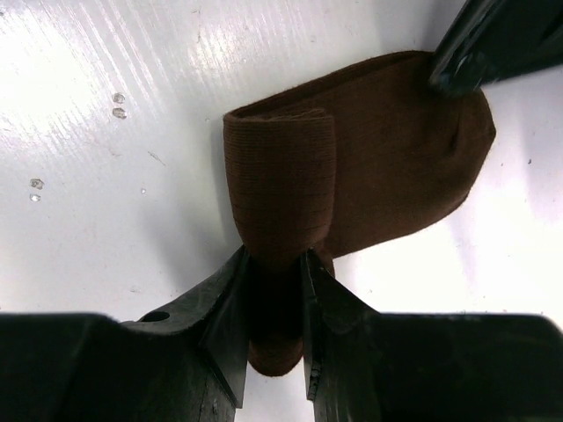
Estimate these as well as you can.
Query: The point at 84,198 closer than 7 centimeters to the lens? Write 1 for yes and 0 for no.
Result: 0
Query: The point at 394,269 closer than the point at 330,150? Write 1 for yes and 0 for no.
Result: 0
Query: Need depth of the point at 184,161 from the camera.
Result: Roughly 14.0 centimeters.
